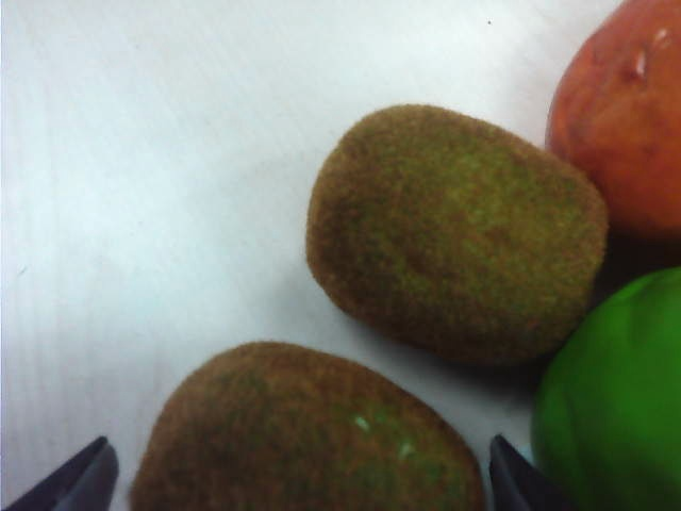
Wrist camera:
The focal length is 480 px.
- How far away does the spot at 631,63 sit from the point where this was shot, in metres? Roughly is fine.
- 0.11 metres
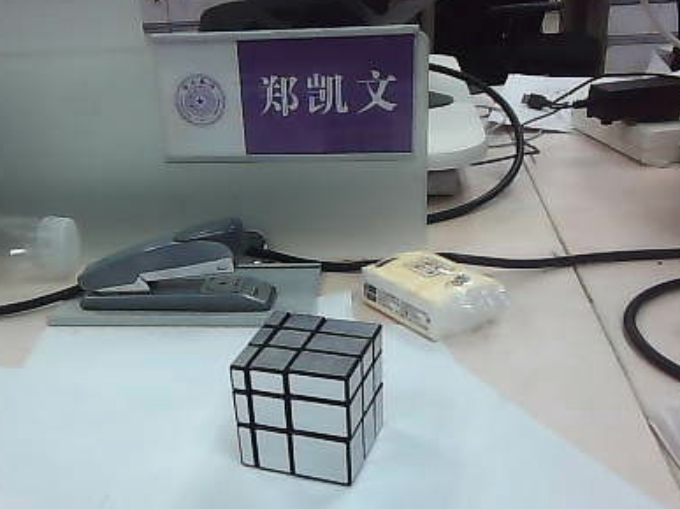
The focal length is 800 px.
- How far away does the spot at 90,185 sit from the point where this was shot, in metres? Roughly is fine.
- 0.61 metres
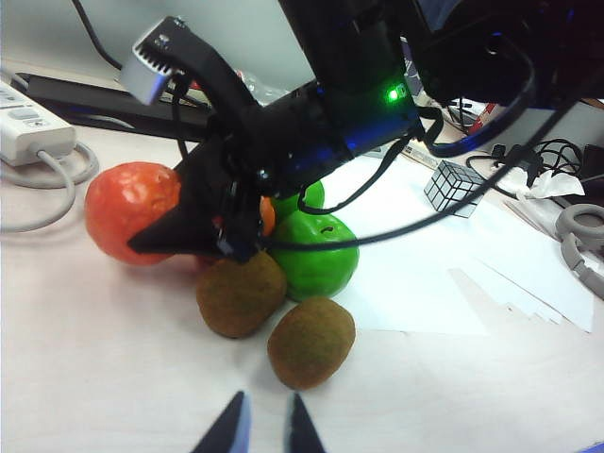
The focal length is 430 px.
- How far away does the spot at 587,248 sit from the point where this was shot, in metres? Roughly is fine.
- 0.69 metres
